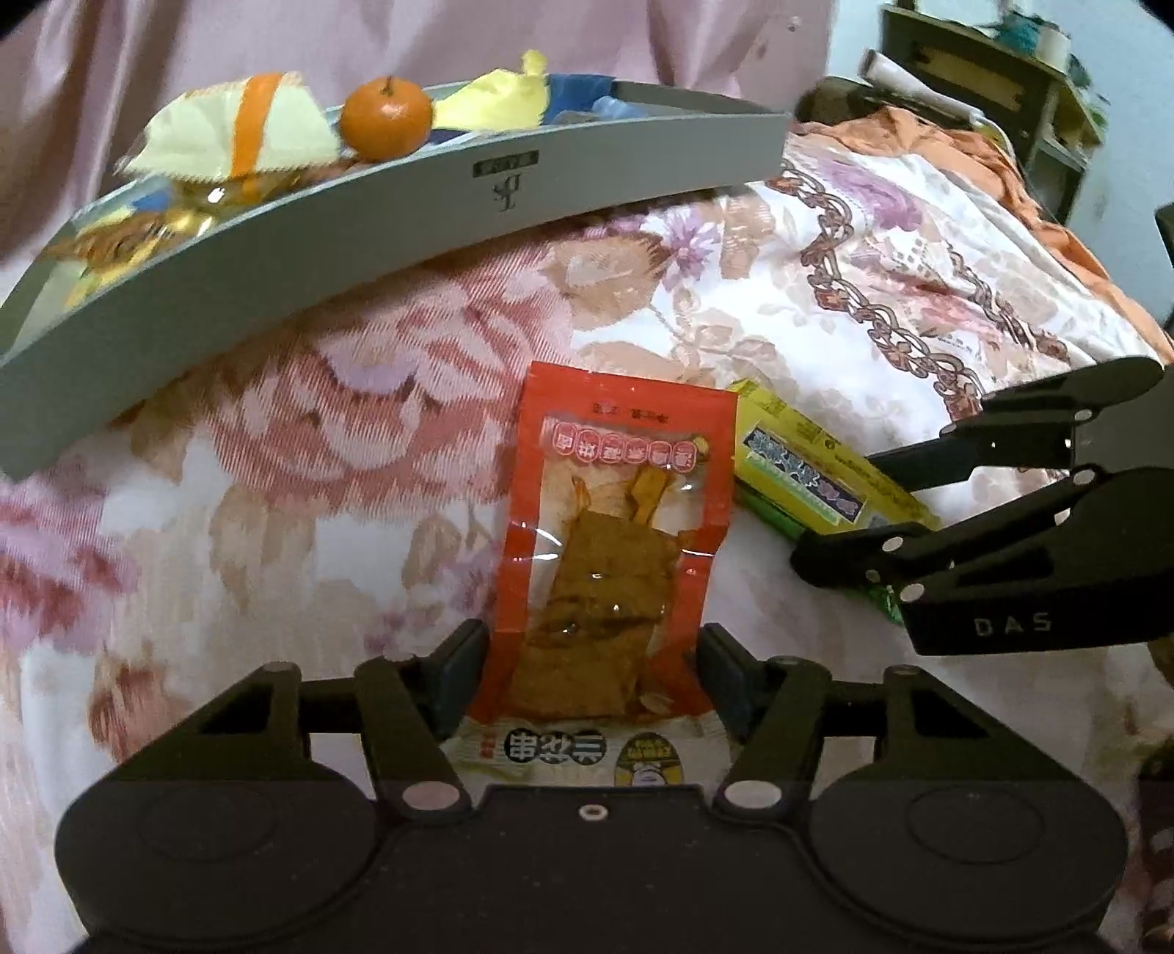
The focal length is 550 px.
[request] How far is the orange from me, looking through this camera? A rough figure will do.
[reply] 142mm.
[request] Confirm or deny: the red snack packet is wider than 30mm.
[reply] Yes.
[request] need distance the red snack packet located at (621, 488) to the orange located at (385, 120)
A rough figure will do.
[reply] 151mm.
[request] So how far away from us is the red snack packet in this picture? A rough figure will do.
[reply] 171mm.
